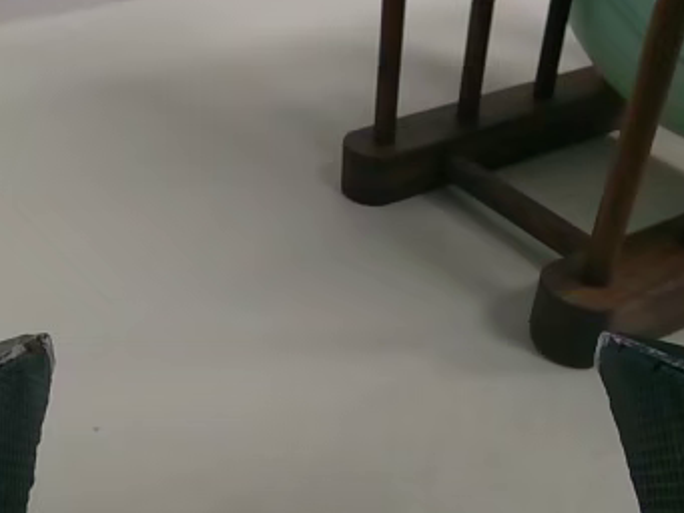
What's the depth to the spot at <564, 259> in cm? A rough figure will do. In camera coordinates, the spot at <564, 259> has a depth of 21 centimeters.
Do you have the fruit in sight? No.
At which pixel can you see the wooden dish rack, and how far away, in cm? <614, 243>, 20 centimeters
